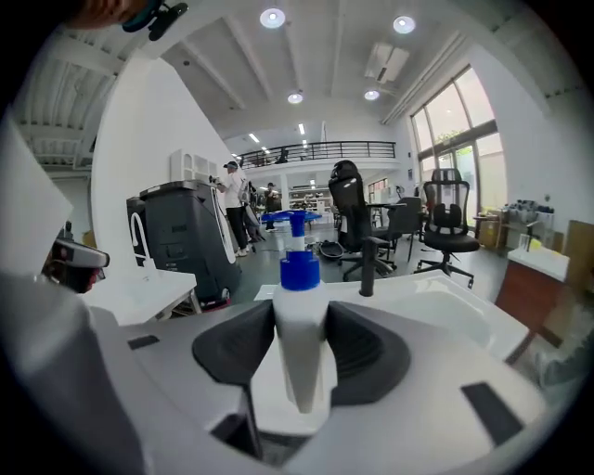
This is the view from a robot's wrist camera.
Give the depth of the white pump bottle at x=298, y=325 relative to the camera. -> about 0.3 feet
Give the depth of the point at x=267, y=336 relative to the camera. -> about 0.3 feet
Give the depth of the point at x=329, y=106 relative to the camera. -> about 16.2 feet
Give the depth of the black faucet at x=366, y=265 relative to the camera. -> about 1.2 feet
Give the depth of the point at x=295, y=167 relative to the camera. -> about 19.0 feet
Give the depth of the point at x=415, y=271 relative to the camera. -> about 4.1 feet
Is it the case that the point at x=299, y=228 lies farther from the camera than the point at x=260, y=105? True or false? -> false
